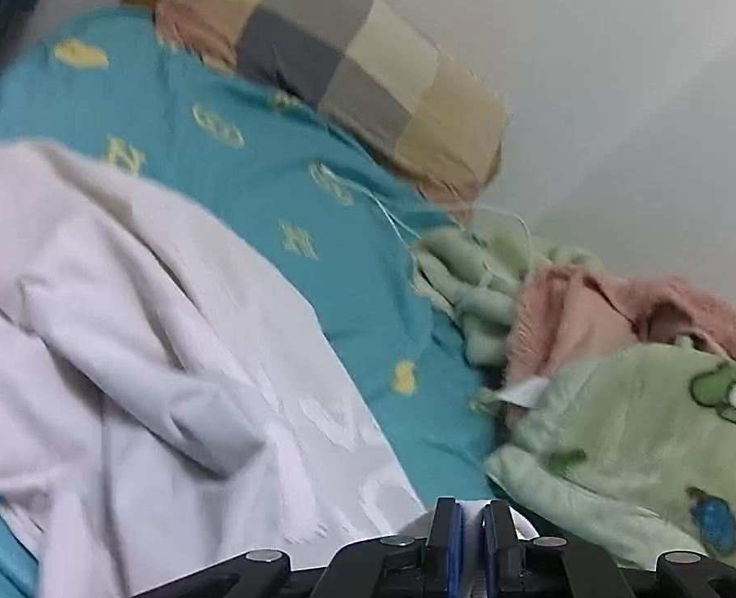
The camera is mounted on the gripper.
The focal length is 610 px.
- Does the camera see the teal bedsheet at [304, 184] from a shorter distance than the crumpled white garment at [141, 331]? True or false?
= false
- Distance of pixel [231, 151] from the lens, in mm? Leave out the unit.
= 671
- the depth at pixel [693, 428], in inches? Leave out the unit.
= 19.6
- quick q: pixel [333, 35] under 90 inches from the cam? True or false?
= true
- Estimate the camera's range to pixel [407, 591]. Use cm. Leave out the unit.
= 9.2
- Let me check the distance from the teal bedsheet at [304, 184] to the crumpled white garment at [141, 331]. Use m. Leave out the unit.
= 0.508
